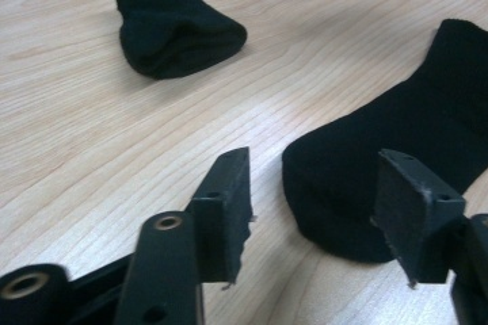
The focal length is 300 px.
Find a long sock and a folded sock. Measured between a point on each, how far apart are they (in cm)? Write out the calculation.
Long sock: pixel (407, 136), depth ≈ 18.7 cm
Folded sock: pixel (175, 31), depth ≈ 16.8 cm
Difference across the image ≈ 15.2 cm
Depth difference = 18.7 - 16.8 = 1.9 cm
Total distance = sqrt(difference across the image^2 + depth difference^2) = sqrt(15.2^2 + 1.9^2) = 15.3 cm
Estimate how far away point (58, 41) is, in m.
0.194
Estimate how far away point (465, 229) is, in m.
0.070
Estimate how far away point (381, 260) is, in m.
0.136
